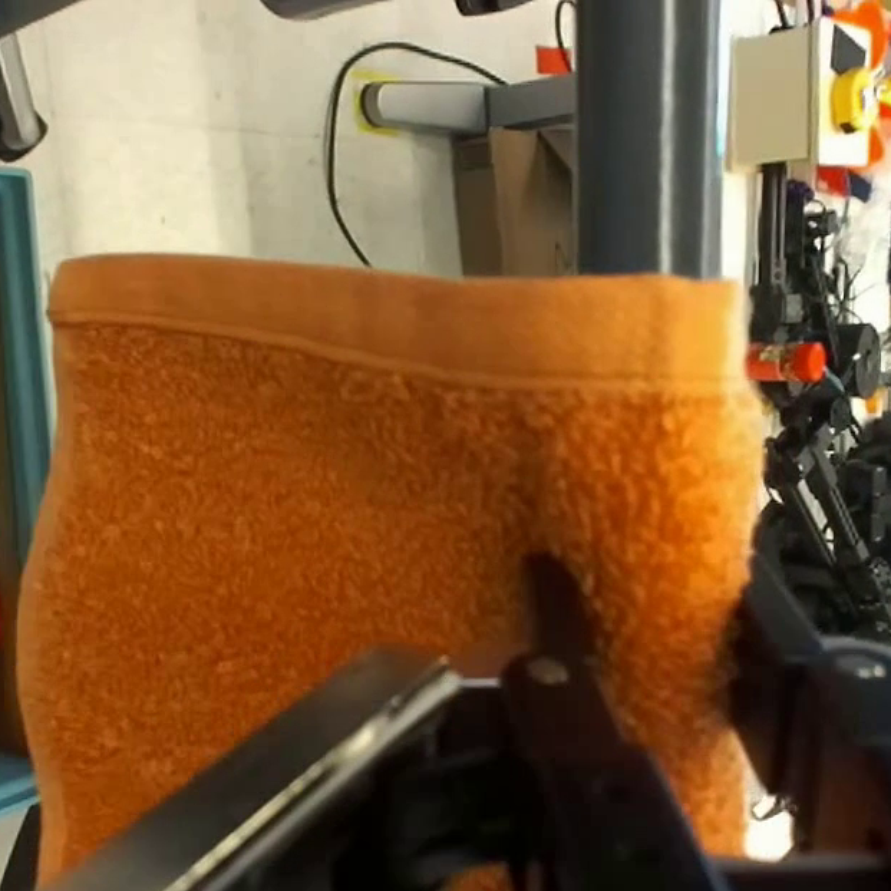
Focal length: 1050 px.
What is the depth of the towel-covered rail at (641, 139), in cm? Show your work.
Actual size ≈ 2.0 cm
Edge pixels: (577, 139), (723, 139)
Apparent size = 723 - 577 = 146 px
Distance from the camera = focal length · actual size / apparent size = 1050 · 2.0 / 146 = 14.4 cm
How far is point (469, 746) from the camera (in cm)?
12.0
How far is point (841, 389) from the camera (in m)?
1.074
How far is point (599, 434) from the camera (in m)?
0.143
